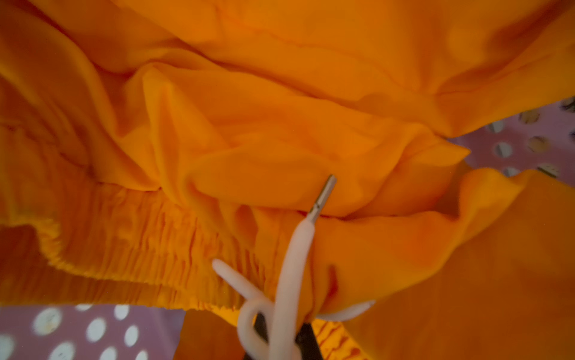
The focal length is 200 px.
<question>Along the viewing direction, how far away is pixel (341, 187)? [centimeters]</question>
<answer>Its depth is about 9.5 cm.</answer>
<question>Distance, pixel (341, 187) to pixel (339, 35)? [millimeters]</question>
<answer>Roughly 69 mm in a straight line.</answer>
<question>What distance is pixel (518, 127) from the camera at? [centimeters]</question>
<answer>I'd estimate 10.7 cm.</answer>
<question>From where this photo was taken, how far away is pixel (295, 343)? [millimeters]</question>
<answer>Estimated at 65 mm.</answer>
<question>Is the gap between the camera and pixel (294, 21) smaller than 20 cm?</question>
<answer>Yes.</answer>
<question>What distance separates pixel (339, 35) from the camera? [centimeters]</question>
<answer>About 9.7 cm from the camera.</answer>
